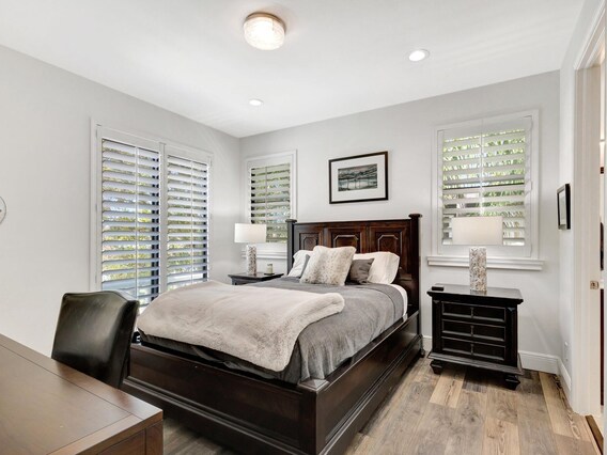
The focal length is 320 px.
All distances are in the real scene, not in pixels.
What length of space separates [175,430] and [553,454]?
229 cm

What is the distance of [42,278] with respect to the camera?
2.89 meters

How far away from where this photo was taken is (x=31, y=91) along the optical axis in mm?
2857

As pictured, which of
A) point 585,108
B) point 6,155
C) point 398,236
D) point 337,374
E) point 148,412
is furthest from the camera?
point 398,236

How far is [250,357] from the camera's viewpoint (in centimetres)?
175

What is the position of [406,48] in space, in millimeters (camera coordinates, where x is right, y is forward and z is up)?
(845, 2590, 1460)

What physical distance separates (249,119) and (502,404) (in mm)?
3990

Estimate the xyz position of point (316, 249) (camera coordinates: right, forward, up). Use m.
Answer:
(0.15, 3.57, -0.24)

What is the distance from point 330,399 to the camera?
1736 millimetres

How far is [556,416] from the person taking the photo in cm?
217

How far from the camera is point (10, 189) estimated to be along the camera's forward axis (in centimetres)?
272

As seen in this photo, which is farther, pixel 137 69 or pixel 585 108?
pixel 137 69

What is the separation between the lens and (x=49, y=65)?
2956 mm

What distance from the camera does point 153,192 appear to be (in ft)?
12.3

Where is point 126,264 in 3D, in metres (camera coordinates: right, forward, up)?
(-1.87, 3.50, -0.39)

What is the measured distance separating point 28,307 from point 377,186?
3559mm

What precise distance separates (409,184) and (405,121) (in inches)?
28.8

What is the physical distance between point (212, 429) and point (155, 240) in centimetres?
243

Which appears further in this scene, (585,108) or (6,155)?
(6,155)

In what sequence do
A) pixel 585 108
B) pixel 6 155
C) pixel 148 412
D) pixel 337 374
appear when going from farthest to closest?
1. pixel 6 155
2. pixel 585 108
3. pixel 337 374
4. pixel 148 412

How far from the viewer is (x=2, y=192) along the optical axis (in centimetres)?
268

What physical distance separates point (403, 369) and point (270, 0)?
3015 mm

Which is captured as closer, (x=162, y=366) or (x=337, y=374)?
(x=337, y=374)
